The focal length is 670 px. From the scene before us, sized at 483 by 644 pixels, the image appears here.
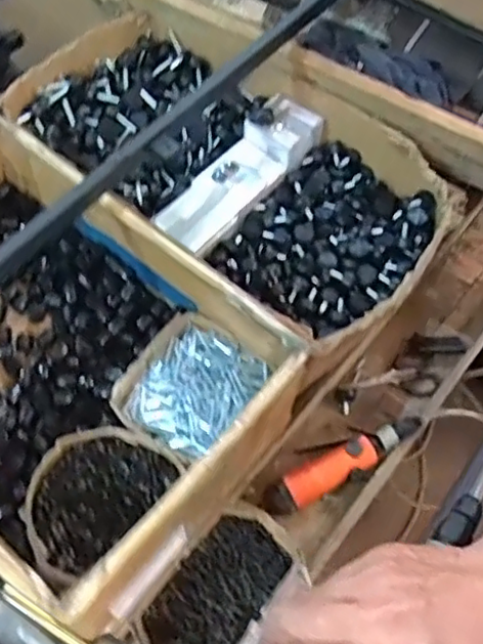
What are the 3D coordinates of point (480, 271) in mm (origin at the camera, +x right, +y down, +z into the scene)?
(368, -77, 1027)

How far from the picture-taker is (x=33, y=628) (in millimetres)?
586

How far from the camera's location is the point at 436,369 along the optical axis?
915 millimetres

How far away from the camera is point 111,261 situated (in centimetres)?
86.4

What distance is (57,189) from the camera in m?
0.863

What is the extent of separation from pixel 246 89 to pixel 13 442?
2.021 ft

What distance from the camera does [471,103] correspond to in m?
0.944

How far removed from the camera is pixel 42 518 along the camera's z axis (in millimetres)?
689

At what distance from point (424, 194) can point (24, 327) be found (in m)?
0.556

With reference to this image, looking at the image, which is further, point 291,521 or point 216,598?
point 291,521

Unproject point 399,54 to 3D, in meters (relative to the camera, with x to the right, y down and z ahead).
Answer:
(0.220, -0.372, 0.918)

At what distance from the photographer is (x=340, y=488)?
814mm

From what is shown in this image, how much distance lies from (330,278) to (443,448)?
31.19 inches

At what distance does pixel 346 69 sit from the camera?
3.003 ft

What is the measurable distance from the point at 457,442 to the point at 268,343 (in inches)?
35.97

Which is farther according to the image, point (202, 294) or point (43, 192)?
point (43, 192)

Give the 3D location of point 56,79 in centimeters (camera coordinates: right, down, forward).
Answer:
(-27.1, -35.5, 97.2)

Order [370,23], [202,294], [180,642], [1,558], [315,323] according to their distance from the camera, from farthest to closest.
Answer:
[370,23] → [315,323] → [202,294] → [180,642] → [1,558]

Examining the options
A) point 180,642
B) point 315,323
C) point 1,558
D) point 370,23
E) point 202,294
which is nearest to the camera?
point 1,558

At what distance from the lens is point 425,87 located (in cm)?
91.8

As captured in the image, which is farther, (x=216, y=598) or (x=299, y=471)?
(x=299, y=471)

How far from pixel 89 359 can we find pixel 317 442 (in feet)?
1.001

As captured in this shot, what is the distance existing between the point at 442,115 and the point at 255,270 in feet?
1.066
